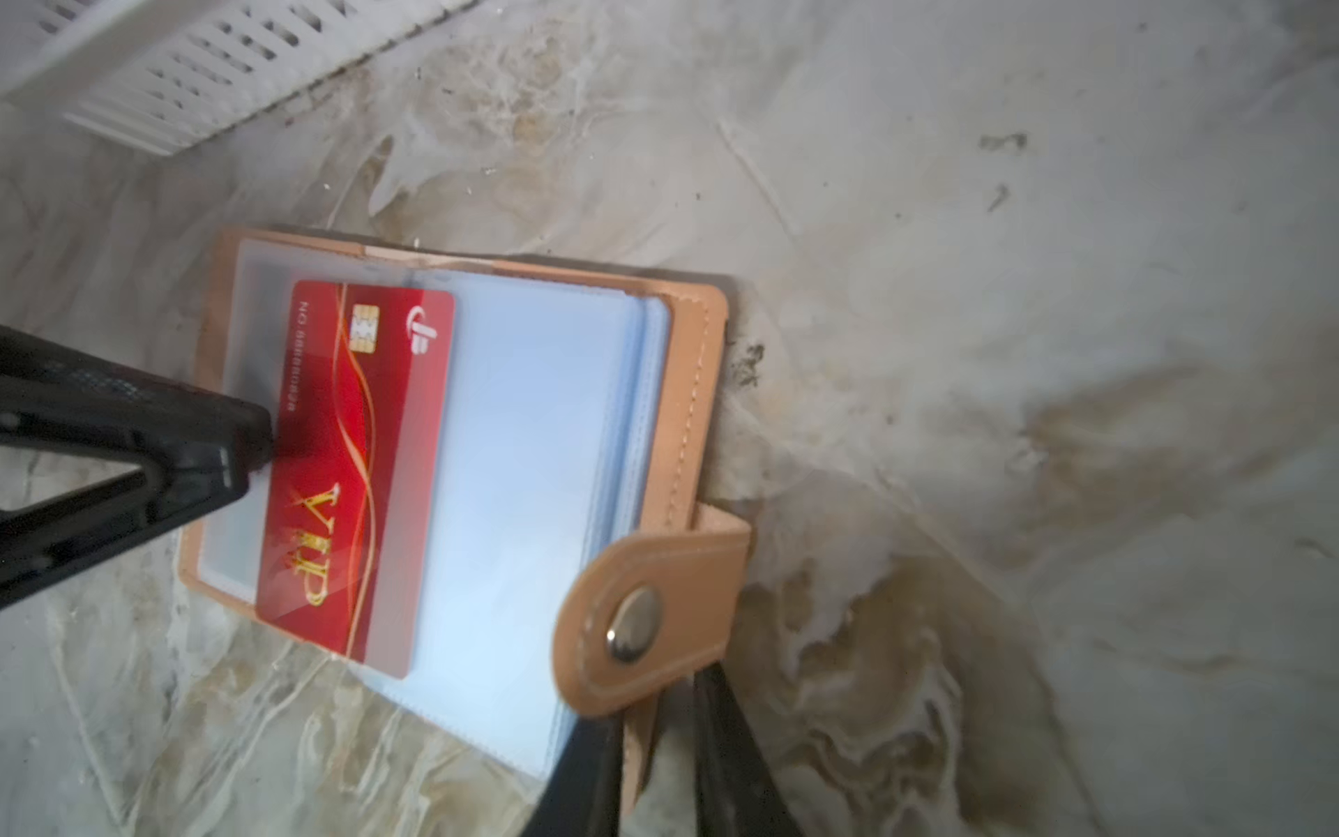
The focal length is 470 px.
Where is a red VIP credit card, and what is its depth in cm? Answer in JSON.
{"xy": [369, 338], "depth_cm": 11.5}
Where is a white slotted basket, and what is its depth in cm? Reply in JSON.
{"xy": [150, 71], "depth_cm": 12.3}
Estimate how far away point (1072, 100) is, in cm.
8.1
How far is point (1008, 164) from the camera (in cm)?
8.4
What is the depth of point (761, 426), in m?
0.095
